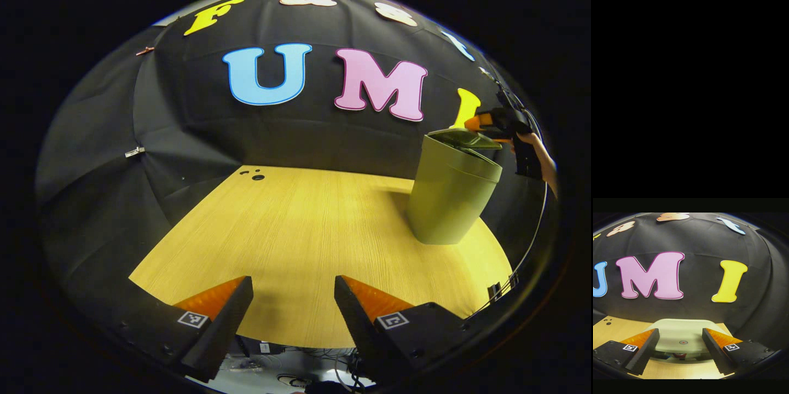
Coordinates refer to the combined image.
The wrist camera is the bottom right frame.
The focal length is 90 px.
the surface at (631, 258) camera range (mm) = 315
the surface at (736, 264)–the surface at (710, 256) distance (mm) = 159
Euclidean distance the surface at (687, 310) to the surface at (678, 270) (mm) = 278
